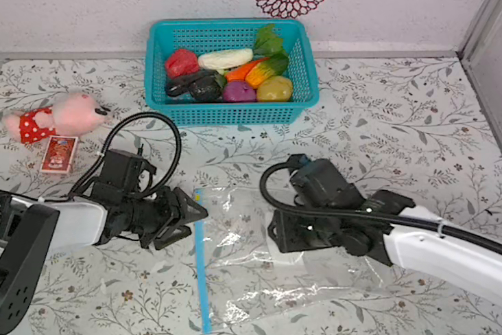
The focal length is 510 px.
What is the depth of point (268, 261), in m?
0.906
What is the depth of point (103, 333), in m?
0.836
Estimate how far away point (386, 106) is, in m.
1.146
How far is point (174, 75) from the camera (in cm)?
115.1
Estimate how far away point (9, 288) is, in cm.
47.5
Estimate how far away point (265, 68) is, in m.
1.152
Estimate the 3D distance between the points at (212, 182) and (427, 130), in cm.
48.5
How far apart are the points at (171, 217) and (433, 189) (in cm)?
53.7
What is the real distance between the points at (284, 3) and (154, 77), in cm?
36.2
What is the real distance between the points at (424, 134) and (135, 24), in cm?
69.2
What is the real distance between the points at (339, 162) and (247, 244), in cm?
26.7
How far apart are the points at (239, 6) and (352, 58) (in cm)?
30.4
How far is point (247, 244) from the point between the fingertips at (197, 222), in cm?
10.0
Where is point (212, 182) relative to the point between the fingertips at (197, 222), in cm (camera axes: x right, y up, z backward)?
2.8, 5.8, -8.6
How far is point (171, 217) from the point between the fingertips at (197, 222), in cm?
11.3
